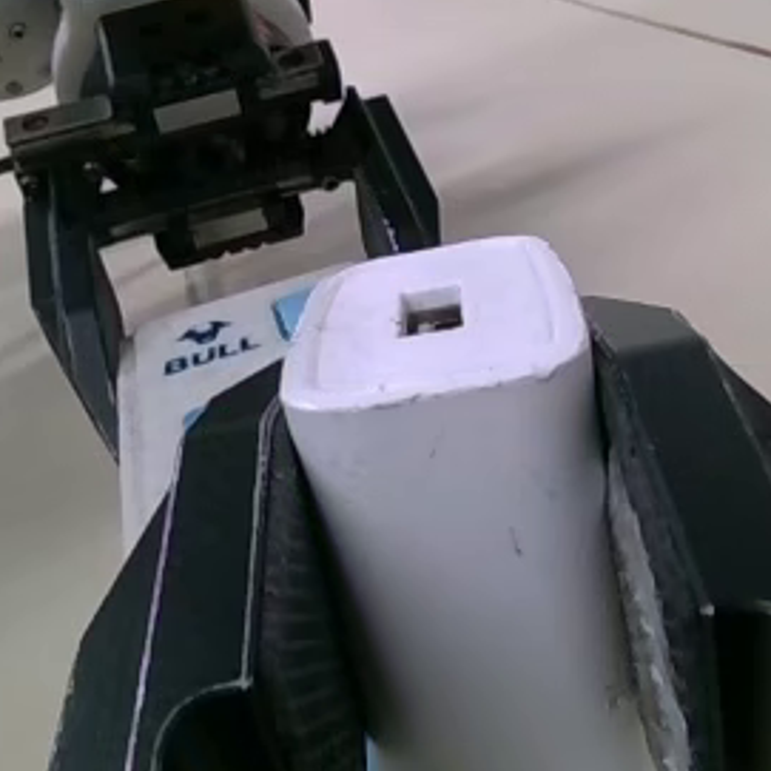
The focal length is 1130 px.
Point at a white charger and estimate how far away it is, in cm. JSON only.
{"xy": [439, 365], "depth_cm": 7.7}
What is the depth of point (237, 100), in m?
0.246
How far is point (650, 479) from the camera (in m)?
0.067
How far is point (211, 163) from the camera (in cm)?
26.1
